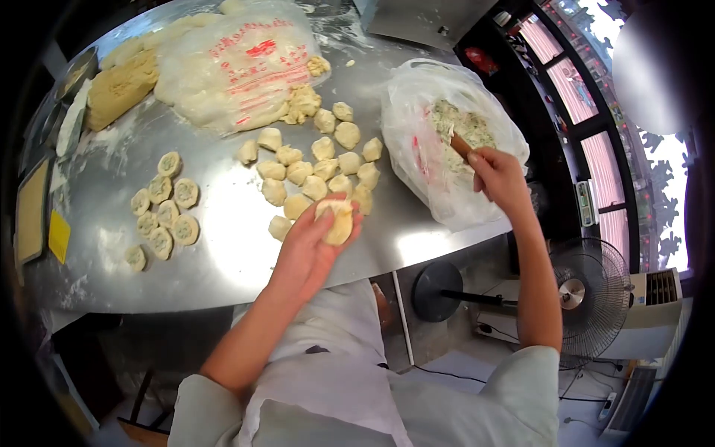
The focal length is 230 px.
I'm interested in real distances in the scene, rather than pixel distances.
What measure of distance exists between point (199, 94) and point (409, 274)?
1.475 meters

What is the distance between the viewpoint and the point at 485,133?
1.575 ft

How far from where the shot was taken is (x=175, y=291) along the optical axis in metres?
0.338

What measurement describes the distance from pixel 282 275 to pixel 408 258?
12.02 inches

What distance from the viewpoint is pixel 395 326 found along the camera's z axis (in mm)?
1335

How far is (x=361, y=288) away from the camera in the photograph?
537 mm

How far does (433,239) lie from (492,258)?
1.458 meters

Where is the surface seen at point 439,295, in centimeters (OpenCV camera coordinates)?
(59.0, 53.2, 142.8)

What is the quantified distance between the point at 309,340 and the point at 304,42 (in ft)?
2.167

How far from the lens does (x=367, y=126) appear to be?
0.537 m

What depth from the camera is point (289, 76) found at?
0.413 metres

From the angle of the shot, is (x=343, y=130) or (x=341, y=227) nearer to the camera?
(x=341, y=227)

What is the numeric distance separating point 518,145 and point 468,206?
0.257 m

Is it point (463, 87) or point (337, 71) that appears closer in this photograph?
point (463, 87)

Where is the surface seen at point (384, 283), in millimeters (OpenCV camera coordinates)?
(190, 406, 1353)

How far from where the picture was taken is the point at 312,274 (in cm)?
29.6

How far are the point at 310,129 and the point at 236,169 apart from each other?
0.181 meters

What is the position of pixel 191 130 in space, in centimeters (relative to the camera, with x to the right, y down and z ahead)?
(-35.3, -19.0, 38.1)

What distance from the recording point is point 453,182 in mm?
389

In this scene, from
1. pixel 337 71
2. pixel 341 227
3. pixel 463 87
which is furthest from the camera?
pixel 337 71

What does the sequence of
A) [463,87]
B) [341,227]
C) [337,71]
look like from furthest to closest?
[337,71] > [463,87] > [341,227]

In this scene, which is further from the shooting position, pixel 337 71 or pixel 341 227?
pixel 337 71

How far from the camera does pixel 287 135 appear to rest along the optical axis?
45.3 cm
